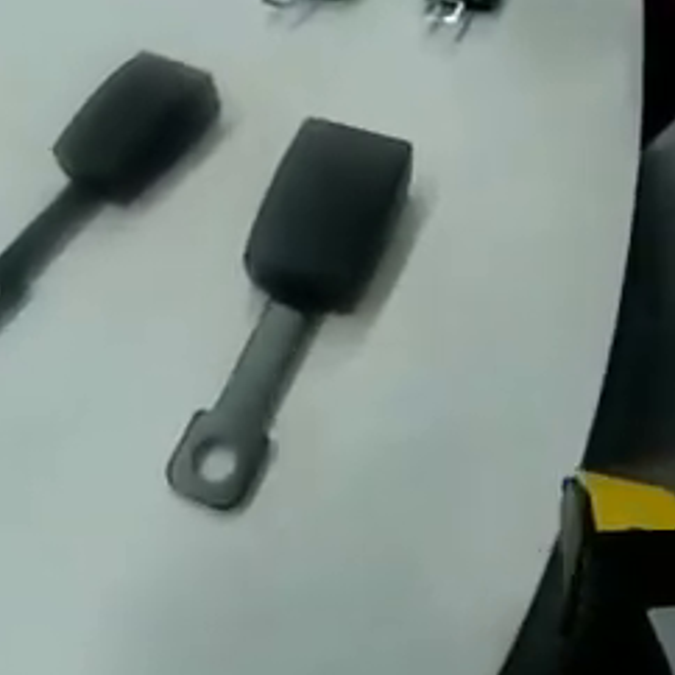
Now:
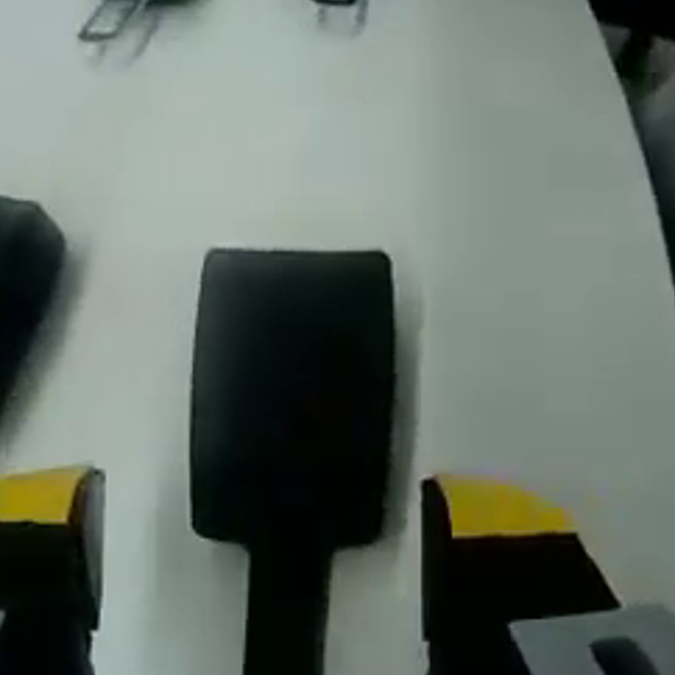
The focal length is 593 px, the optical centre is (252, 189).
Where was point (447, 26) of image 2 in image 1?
[521, 55]
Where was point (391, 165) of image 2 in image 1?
[445, 125]
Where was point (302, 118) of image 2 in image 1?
[396, 84]
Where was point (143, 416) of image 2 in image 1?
[234, 217]
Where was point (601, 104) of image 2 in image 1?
[617, 131]
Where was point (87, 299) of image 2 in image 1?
[222, 148]
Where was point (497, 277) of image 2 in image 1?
[493, 205]
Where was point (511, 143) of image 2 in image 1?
[536, 135]
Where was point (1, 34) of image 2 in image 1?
out of view
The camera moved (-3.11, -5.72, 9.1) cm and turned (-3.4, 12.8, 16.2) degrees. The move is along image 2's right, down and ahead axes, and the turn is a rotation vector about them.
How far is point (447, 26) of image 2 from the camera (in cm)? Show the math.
In image 1: (521, 55)
Lens distortion: too large to triangulate
Depth by eye ≈ 24.3 cm
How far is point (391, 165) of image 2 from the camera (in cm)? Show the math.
In image 1: (445, 125)
Lens distortion: too large to triangulate
Depth by eye ≈ 20.1 cm
